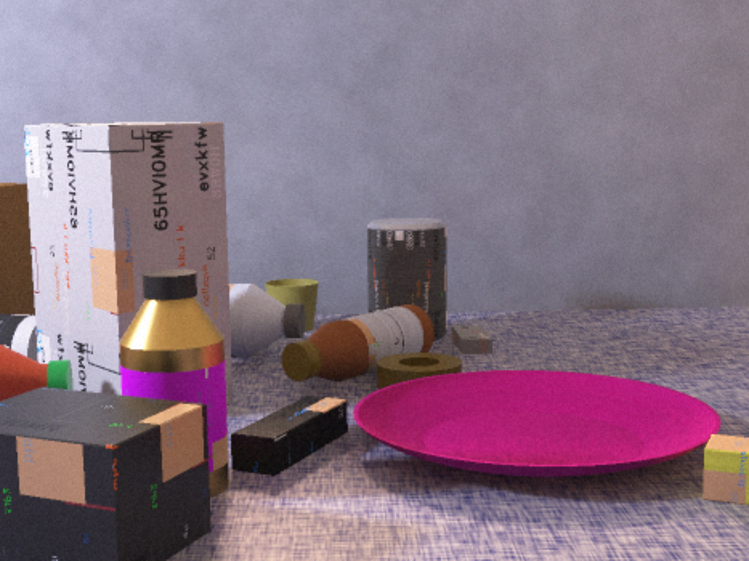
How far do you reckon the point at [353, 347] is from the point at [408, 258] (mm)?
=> 168
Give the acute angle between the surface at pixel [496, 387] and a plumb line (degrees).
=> 64
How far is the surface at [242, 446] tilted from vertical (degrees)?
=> 0
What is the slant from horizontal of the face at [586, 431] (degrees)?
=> 0
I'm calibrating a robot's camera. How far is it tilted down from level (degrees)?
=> 9
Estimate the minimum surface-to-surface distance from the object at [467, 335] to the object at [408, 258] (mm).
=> 7
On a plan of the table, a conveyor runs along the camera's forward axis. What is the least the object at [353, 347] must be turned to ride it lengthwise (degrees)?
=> 39
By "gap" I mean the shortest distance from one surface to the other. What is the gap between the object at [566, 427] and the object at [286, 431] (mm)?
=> 8
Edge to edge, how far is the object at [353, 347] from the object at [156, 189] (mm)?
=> 53
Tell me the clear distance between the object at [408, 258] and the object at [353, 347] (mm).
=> 45
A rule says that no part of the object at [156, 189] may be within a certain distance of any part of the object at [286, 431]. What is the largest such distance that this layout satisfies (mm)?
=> 89
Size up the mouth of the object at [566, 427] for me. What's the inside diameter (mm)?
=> 224
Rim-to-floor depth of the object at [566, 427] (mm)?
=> 19
